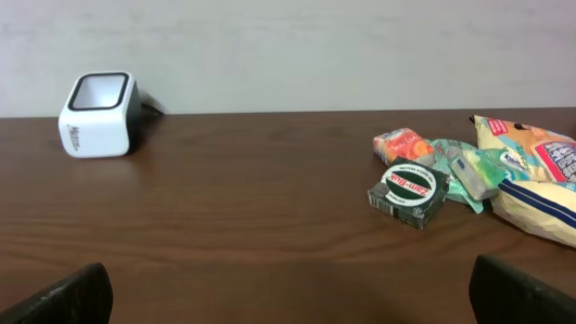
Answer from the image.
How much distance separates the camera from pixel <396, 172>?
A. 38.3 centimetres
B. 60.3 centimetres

A.

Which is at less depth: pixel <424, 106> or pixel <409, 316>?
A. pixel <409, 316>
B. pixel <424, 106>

A.

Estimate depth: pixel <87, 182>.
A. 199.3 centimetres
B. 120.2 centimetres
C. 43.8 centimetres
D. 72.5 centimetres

C.

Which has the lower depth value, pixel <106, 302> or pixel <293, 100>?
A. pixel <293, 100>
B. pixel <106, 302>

B.

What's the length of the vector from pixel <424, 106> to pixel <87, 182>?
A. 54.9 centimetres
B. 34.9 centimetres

A.

